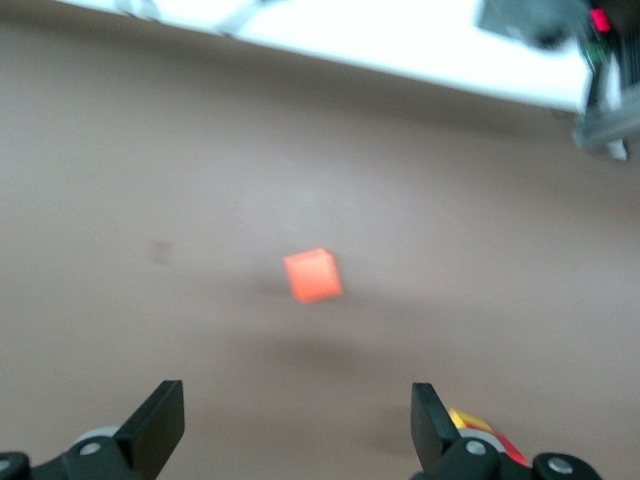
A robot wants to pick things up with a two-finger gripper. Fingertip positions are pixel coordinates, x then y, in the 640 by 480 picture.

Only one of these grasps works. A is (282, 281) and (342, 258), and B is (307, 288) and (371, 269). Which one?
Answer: A

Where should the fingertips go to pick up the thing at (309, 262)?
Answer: [[285, 282], [342, 266]]

